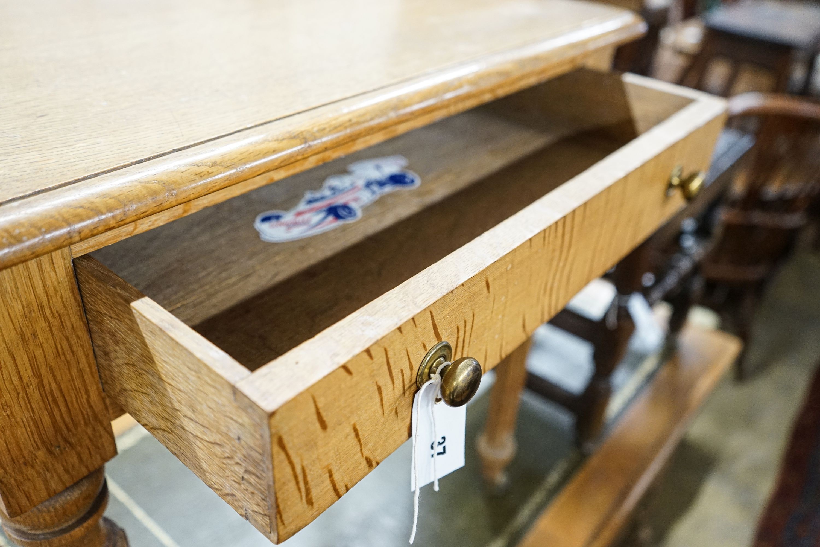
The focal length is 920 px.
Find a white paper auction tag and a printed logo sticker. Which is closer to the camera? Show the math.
White paper auction tag: at (441, 439), depth ≈ 64.1 cm
Printed logo sticker: at (337, 200), depth ≈ 85.2 cm
Depths: 64.1 < 85.2
Answer: white paper auction tag
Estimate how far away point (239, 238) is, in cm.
77.1
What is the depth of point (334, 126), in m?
0.643
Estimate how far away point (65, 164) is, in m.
0.554
